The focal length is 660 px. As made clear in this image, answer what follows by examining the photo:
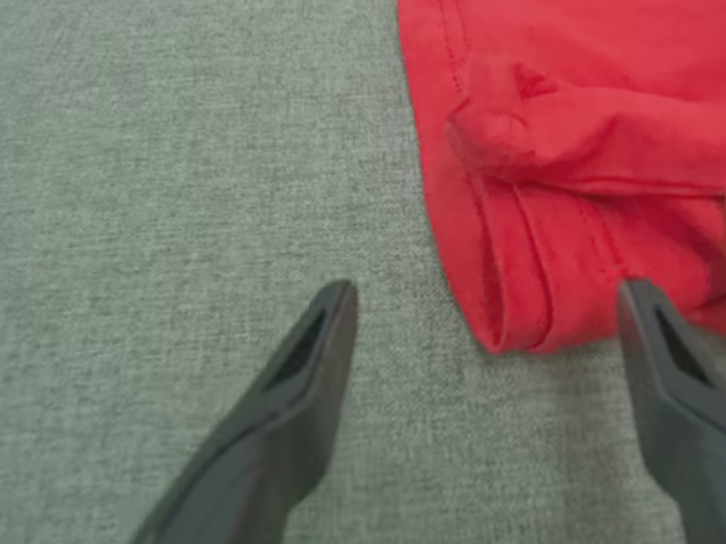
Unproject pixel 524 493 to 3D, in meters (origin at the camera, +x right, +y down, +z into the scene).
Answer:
(0.027, 0.037, 0.109)

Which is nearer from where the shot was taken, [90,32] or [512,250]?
[512,250]

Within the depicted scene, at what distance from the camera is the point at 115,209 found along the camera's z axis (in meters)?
0.151

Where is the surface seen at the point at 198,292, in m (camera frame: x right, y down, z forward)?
(-0.032, 0.004, 0.137)

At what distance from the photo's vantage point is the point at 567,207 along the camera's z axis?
0.120 meters

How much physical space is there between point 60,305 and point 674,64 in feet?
0.489

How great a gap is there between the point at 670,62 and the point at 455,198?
0.242 ft

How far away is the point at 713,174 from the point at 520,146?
0.120 ft

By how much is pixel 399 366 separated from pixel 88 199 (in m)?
0.080

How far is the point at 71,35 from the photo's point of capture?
7.55 inches

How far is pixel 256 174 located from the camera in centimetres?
15.2

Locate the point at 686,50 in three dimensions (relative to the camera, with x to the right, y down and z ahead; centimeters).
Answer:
(8.3, -5.8, 15.6)

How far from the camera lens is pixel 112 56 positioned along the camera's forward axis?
0.183 meters

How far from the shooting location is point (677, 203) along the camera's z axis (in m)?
0.115

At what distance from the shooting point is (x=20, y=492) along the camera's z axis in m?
0.121

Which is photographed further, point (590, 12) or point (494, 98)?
point (590, 12)

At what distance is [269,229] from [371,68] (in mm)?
55

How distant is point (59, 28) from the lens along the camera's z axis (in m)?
0.195

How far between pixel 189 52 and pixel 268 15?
25 millimetres

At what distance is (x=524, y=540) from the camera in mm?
106
